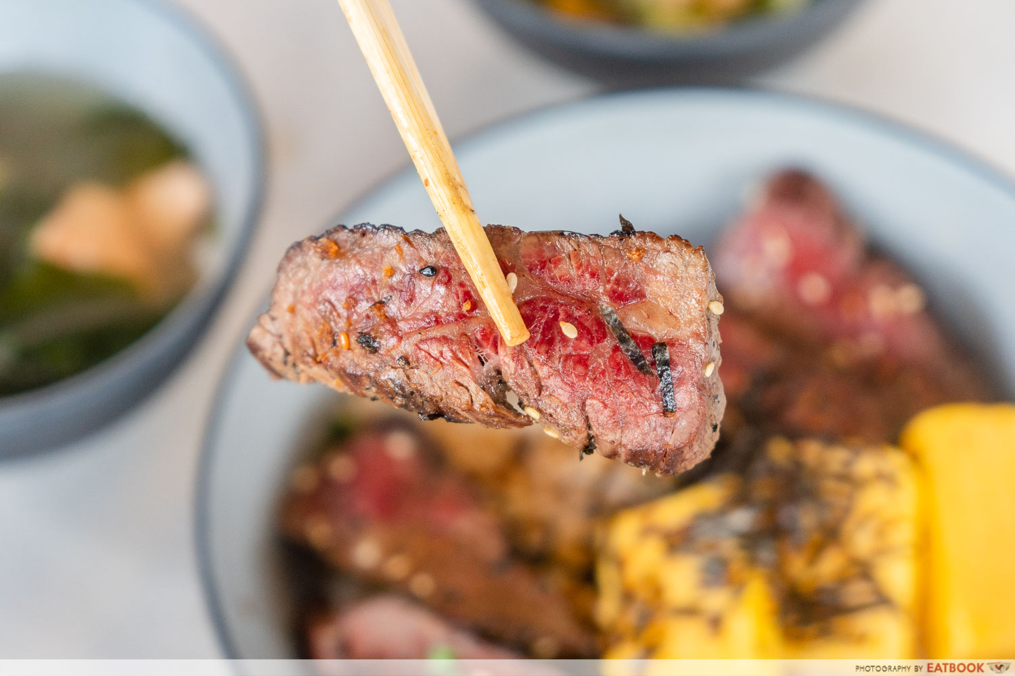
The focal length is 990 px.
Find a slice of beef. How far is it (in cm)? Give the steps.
Position in the image: (463, 359)
Endpoints: (272, 302), (714, 363)
Apparent size = √((714 − 272)² + (363 − 302)²) = 446 px
Real size ≈ 6.0 cm
Depth = focal length × real size ÷ apparent size = 990 × 6.0 ÷ 446 = 13.3 cm
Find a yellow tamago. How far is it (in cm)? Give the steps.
Position in the image: (771, 560)
Endpoints: (600, 597), (913, 530)
Apparent size = √((913 − 600)² + (597 − 530)²) = 320 px
Real size ≈ 5.7 cm
Depth = focal length × real size ÷ apparent size = 990 × 5.7 ÷ 320 = 17.6 cm
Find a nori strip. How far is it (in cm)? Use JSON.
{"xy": [665, 377], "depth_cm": 12.8}
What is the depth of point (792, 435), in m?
0.19
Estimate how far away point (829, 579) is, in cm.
17.5
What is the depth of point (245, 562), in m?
0.19
